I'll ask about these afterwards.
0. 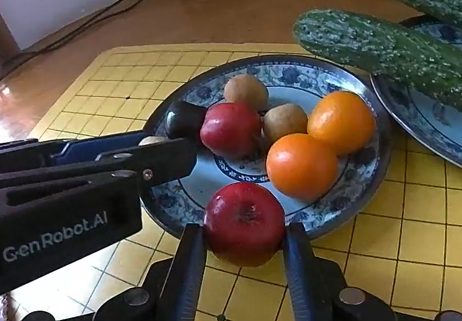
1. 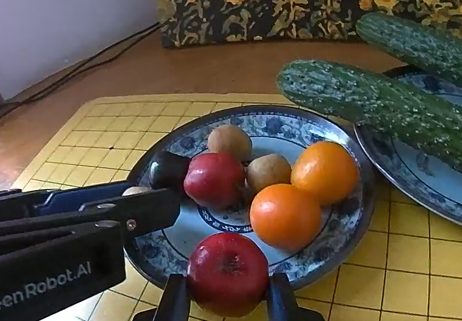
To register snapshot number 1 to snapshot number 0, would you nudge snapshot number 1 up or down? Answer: Up.
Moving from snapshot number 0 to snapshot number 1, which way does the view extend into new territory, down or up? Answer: Up.
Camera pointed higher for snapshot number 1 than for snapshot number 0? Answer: Yes.
